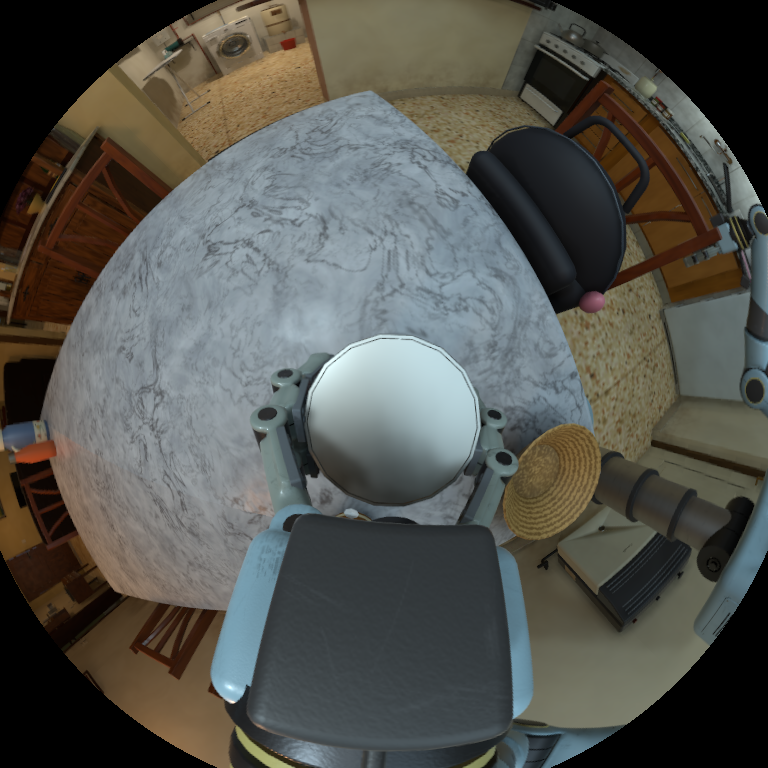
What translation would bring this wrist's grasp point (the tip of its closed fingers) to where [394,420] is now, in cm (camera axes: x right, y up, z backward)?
(-0.1, -0.8, 4.7)

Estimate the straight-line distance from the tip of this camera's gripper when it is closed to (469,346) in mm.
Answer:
188

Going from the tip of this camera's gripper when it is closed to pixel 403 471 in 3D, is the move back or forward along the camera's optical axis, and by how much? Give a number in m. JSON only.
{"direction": "back", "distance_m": 0.046}

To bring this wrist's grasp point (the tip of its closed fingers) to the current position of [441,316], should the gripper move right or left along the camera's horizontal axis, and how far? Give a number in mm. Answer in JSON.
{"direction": "right", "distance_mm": 65}

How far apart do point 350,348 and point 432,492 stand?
69mm

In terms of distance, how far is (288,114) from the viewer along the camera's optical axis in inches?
38.96

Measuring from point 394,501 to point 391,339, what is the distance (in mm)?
68

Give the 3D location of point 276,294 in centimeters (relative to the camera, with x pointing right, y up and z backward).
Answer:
(-14.2, 11.8, -29.8)

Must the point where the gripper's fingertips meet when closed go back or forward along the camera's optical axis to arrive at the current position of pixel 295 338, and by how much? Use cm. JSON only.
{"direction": "forward", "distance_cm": 15.4}

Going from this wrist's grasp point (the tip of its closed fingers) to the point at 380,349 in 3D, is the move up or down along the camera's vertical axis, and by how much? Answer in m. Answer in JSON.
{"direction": "up", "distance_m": 0.020}

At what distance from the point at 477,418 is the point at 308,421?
69 mm

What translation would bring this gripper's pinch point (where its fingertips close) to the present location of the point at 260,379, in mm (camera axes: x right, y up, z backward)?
(-167, 12, -157)

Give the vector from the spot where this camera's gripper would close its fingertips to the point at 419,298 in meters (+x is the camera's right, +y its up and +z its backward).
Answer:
(0.038, 0.111, -0.149)

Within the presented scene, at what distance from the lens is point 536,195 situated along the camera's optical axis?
244 mm

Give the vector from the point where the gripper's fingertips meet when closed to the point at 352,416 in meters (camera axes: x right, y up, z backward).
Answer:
(-0.018, -0.007, 0.046)

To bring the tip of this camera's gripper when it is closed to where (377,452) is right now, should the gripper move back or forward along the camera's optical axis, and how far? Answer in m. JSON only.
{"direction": "back", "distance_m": 0.046}

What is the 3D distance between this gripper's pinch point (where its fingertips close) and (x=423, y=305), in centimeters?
18.6

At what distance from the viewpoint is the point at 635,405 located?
40.32 inches

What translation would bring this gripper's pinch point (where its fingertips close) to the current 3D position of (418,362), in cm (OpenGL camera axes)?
(0.8, 1.4, 4.8)

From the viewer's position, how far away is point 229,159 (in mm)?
289
